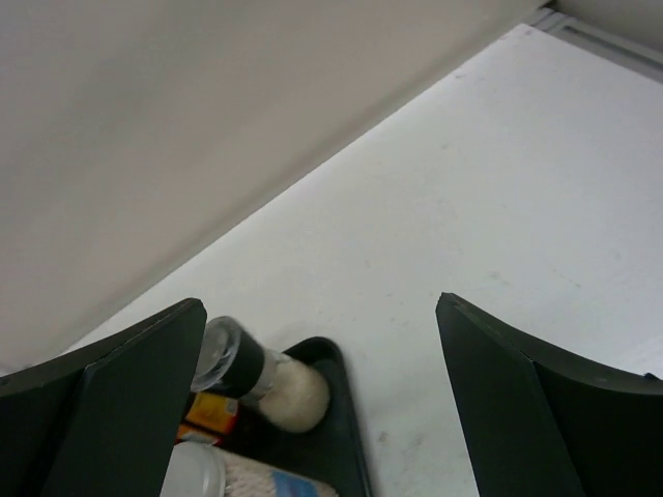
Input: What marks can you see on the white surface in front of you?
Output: It has a few faint scuffs and small dark specks.
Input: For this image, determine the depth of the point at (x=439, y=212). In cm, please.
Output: 44.6 cm
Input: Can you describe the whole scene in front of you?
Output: My two dark gripper fingers reach into view over a mostly bare white surface, with a pale wall behind it. Near the bottom is a dark tray holding a few items, including containers, a pale rounded object and something orange and red.
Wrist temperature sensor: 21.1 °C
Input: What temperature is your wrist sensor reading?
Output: It reads 21.1 °C.
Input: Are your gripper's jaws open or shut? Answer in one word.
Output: Open
